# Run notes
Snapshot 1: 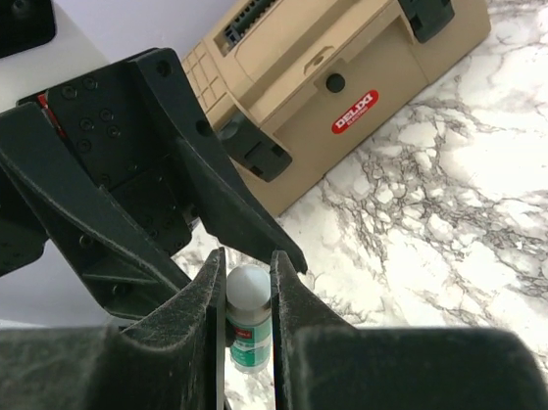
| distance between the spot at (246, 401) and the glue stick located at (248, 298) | 45.5cm |
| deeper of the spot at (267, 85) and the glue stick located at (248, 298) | The spot at (267, 85) |
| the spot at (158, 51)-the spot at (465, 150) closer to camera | The spot at (158, 51) |
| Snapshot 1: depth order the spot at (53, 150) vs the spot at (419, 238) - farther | The spot at (419, 238) |
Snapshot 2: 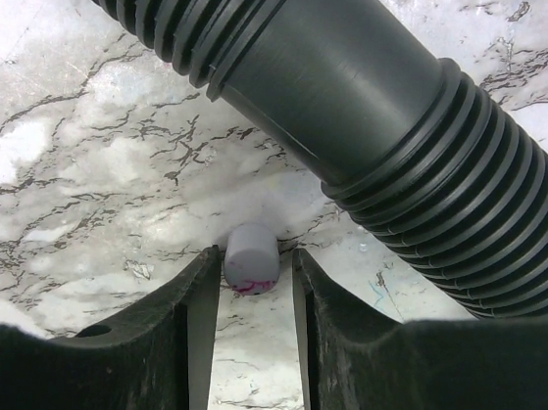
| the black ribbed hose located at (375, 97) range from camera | 8.0cm |
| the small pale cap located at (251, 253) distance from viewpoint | 13.4cm |
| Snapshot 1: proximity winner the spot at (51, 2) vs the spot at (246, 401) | The spot at (51, 2) |
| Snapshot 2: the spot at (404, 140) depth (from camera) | 8.3cm |
